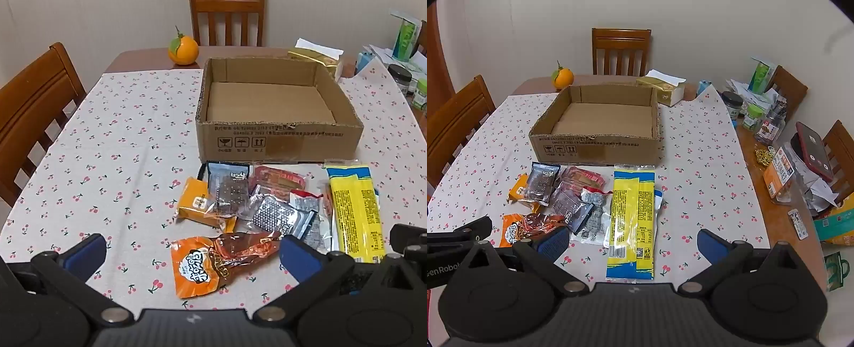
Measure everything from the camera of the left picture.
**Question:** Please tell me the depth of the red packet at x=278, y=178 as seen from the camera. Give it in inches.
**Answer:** Somewhere near 14.2 inches.

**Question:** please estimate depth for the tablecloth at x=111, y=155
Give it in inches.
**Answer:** It's roughly 16.9 inches from the lens.

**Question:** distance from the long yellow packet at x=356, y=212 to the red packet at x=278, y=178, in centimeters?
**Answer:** Roughly 11.8 centimeters in a straight line.

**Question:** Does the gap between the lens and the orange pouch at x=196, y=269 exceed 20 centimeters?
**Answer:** Yes

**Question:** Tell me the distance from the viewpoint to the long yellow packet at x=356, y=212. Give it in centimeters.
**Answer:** Approximately 29.6 centimeters.

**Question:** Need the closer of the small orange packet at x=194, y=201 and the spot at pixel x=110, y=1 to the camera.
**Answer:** It's the small orange packet at x=194, y=201.

